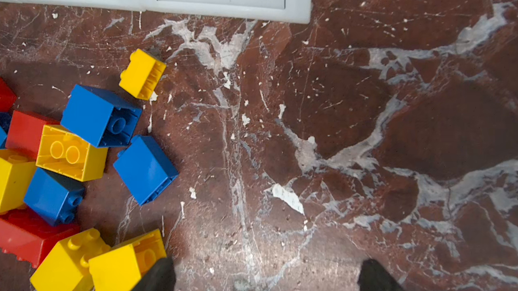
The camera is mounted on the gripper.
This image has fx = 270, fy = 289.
Prompt: Suppose a coordinate system puts the blue lego at <145, 168> at a lower x than the red lego at <18, 231>. Toward which image side, left or right, does x increase?
A: left
B: right
Response: A: left

Prompt: To move the yellow brick at <61, 280> closer to the middle of the picture, which way would it have to go, left or right?
A: right
B: left
Response: A: right

Prompt: Suppose a caption reads 'the blue lego at <145, 168> appears on the right side of the yellow brick at <61, 280>'. Is the caption correct?
A: no
B: yes
Response: B: yes

